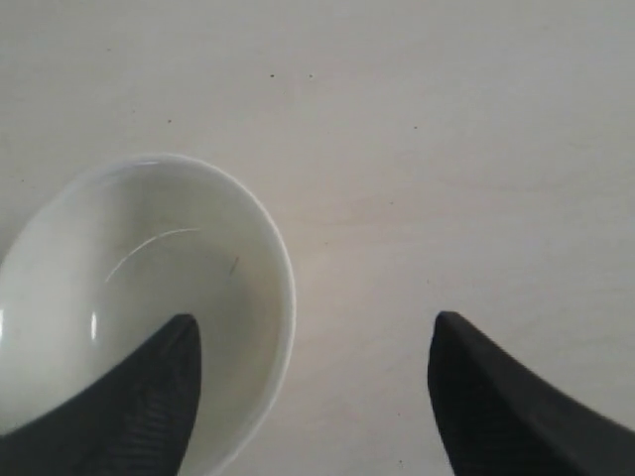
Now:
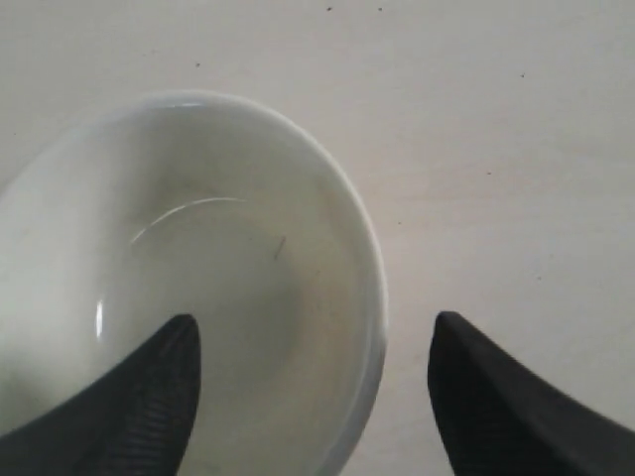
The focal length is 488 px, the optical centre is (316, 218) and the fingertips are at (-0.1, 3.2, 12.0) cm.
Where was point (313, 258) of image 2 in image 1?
[259, 273]
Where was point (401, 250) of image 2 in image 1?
[328, 265]
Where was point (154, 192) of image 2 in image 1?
[134, 227]
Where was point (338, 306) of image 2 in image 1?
[279, 310]
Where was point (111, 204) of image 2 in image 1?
[101, 238]
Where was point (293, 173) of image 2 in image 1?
[235, 211]
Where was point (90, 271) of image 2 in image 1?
[85, 290]
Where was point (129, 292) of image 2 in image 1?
[116, 305]
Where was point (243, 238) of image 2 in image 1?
[206, 260]
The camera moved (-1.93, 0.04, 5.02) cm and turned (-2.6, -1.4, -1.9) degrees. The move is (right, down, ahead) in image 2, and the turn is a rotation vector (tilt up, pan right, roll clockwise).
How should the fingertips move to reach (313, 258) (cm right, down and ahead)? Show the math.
Same point in image 1: (259, 273)
Lens distortion: small
Corrected for the turn = (259, 273) rotated by (2.6, 1.4, 1.9) degrees = (270, 249)
Disparity in x = 270 - 313 = -43 px
Pixels from centre = 270 - 316 = -46 px
Depth = (focal length * move right - pixels from centre * move ahead) / disparity = (488 * (-1.93) - (-46) * 5.02) / (-43) = (-941.84 - (-230.92)) / (-43) = -710.92 / (-43) = 16.5 cm
Right of the camera = (x - centre x) * depth / focal length = (313 - 316) * 16.5 / 488 = -0.1 cm
Down from the camera = (y - centre y) * depth / focal length = (258 - 218) * 16.5 / 488 = 1.4 cm
Offset = (right, down, depth) - fingertips = (-0.1, 1.4, 16.5) - (-0.1, 3.2, 12.0) = (0.0, -1.8, 4.5) cm
If I closed now, would that point be between the fingertips? no
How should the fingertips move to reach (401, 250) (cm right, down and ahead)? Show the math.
Same point in image 1: (328, 265)
Lens distortion: small
Corrected for the turn = (328, 265) rotated by (2.6, 1.4, 1.9) degrees = (339, 243)
Disparity in x = 339 - 401 = -62 px
Pixels from centre = 339 - 316 = 23 px
Depth = (focal length * move right - pixels from centre * move ahead) / disparity = (488 * (-1.93) - 23 * 5.02) / (-62) = (-941.84 - 115.46) / (-62) = -1057.3 / (-62) = 17.1 cm
Right of the camera = (x - centre x) * depth / focal length = (401 - 316) * 17.1 / 488 = 3.0 cm
Down from the camera = (y - centre y) * depth / focal length = (250 - 218) * 17.1 / 488 = 1.1 cm
Offset = (right, down, depth) - fingertips = (3.0, 1.1, 17.1) - (-0.1, 3.2, 12.0) = (3.1, -2.1, 5.1) cm
If I closed now, would that point be between the fingertips? no
